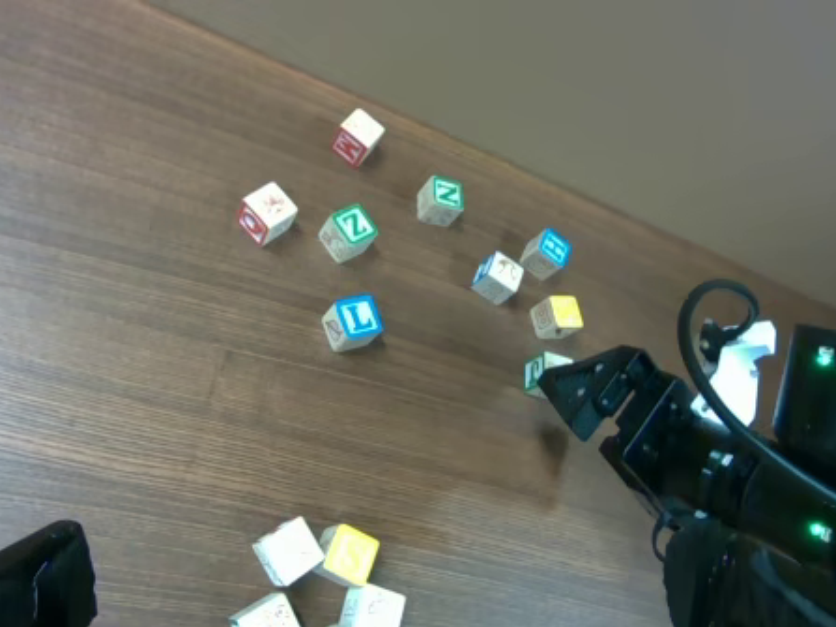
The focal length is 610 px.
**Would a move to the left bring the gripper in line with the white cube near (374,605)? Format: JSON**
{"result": true}

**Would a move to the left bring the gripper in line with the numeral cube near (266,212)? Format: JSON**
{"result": true}

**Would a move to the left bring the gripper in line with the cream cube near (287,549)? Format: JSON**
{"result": true}

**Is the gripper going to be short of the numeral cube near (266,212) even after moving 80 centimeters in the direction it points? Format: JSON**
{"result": false}

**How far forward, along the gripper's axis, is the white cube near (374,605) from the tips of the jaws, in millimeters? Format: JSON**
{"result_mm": 192}

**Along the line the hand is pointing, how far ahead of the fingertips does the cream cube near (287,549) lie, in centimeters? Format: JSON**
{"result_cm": 20.0}

